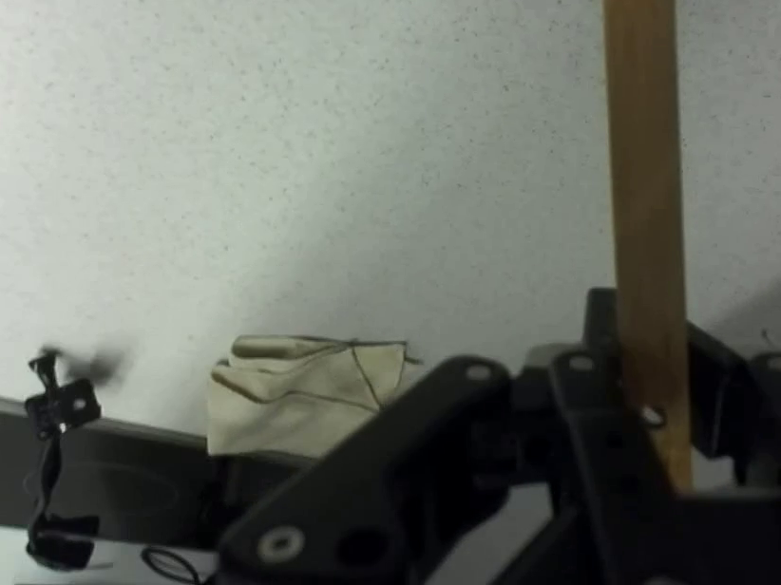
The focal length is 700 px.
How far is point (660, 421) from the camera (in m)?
0.130
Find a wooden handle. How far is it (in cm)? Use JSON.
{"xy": [648, 372], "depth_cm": 12.8}
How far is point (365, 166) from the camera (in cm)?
40.8
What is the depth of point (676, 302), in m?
0.124
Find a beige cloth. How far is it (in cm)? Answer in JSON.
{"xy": [297, 388], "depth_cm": 58.0}
